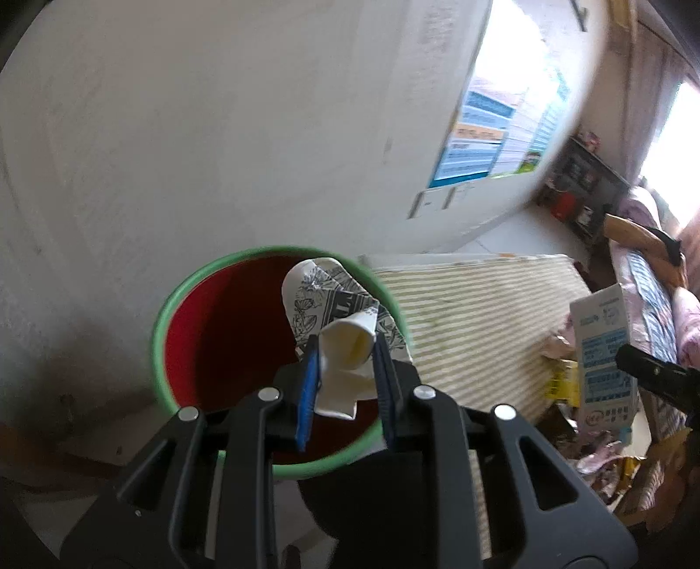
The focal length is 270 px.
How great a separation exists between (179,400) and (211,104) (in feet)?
1.03

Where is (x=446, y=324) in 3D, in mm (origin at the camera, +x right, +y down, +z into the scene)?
(120, 60, 312)

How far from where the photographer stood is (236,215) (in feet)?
1.24

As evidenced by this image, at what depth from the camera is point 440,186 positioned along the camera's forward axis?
70.6 centimetres

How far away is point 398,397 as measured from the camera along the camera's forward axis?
0.08 m

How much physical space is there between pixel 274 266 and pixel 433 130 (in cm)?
45.5

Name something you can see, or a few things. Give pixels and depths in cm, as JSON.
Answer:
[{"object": "bin", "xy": [175, 307], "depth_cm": 23.3}, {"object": "crumpled paper cup", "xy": [348, 349], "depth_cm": 12.1}, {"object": "white wall", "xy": [219, 131], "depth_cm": 26.9}]

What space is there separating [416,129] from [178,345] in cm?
54.4

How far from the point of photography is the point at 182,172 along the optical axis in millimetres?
273

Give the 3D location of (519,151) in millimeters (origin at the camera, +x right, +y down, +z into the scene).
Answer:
(758, -549, 923)

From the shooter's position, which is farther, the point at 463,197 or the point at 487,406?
the point at 463,197

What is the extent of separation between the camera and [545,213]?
1.88 m

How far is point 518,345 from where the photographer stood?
309 millimetres

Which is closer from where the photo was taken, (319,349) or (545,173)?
(319,349)

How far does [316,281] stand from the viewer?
15.4cm

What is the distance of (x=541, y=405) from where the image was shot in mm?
251

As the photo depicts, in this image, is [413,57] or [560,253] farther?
[560,253]

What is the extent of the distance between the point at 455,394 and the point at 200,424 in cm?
26.0
